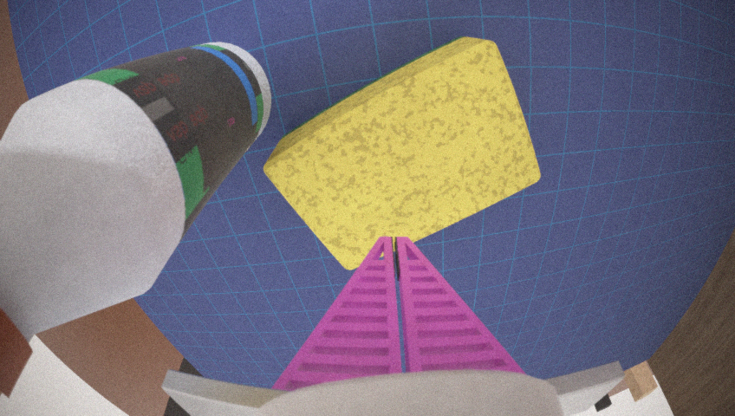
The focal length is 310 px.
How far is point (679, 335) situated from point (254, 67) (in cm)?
70.4

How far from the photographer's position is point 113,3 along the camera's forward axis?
0.11 meters

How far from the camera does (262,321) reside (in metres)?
0.26

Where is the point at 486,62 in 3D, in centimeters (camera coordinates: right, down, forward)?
(4.7, -5.7, 10.9)

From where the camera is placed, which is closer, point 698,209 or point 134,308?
point 698,209

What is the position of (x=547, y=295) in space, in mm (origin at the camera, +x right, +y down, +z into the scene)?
(165, 80, 248)

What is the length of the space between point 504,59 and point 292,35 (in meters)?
0.11

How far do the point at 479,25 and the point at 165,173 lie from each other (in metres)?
0.15

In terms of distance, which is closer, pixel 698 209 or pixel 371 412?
pixel 371 412

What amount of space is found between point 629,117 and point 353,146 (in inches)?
7.54

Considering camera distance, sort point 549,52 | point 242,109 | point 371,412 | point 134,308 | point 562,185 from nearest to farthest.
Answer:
point 371,412 < point 242,109 < point 549,52 < point 562,185 < point 134,308

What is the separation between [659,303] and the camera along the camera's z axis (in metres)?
0.29

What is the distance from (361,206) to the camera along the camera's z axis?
0.474ft

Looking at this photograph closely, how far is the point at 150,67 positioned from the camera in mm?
75

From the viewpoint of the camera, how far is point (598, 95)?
15.1 centimetres

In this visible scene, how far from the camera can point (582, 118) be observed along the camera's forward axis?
160 mm

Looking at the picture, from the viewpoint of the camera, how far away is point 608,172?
180mm

